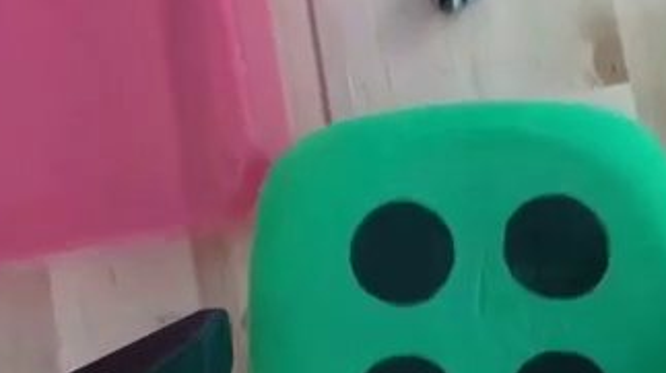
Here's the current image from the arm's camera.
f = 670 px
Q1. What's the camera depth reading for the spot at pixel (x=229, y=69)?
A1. Approximately 8.1 inches.

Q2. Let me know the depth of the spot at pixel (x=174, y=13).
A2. Approximately 8.3 inches.

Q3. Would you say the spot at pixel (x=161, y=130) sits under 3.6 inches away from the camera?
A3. No.

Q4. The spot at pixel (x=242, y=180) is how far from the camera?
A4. Approximately 7.9 inches.

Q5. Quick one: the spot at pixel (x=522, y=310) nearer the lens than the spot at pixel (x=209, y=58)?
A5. Yes.

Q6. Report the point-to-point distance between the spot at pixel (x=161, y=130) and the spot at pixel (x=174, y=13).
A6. Approximately 1.4 inches.

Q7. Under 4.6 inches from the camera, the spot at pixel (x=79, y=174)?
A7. No.

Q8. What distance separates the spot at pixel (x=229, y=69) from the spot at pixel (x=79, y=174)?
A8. Approximately 2.1 inches.

